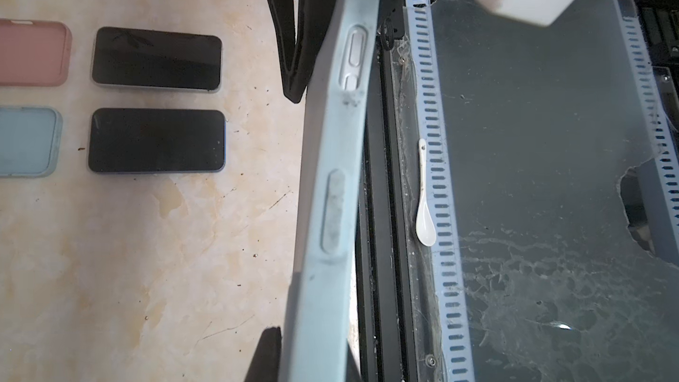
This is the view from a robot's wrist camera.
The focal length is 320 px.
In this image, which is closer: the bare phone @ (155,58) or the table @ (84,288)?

the table

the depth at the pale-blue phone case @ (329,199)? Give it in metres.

about 0.07 metres

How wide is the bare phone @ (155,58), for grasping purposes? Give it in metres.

about 0.07 metres

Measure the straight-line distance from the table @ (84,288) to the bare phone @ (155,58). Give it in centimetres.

about 25 centimetres

